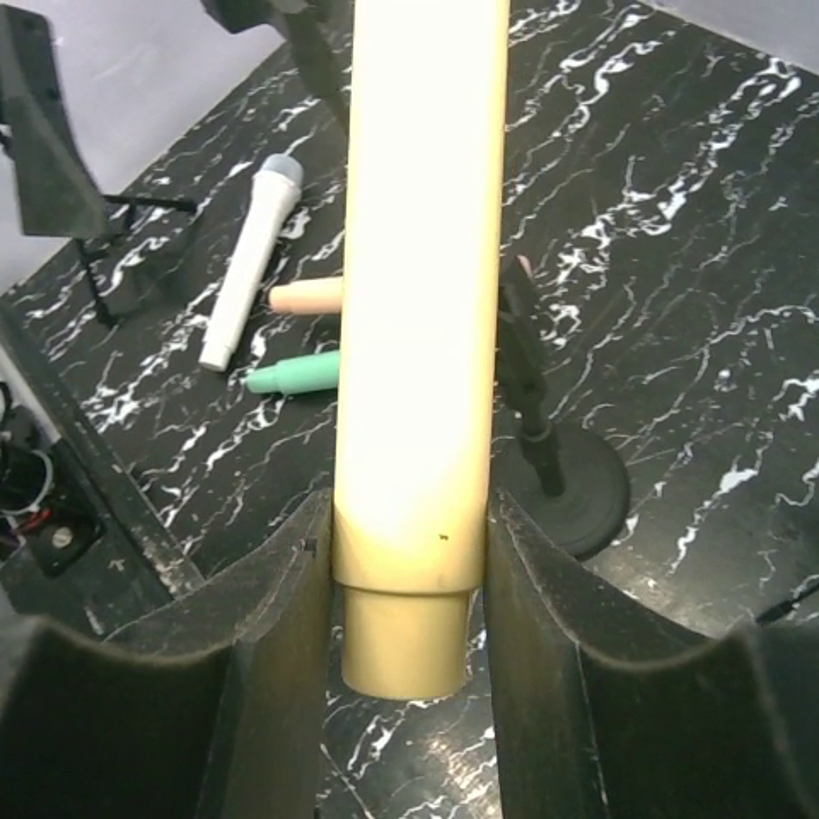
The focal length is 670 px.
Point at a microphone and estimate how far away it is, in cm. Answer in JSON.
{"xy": [275, 188], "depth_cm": 67.3}
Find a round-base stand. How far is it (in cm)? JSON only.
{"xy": [582, 519], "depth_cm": 49.1}
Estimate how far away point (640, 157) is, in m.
0.613
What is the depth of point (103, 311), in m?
0.723
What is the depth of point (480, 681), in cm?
48.5
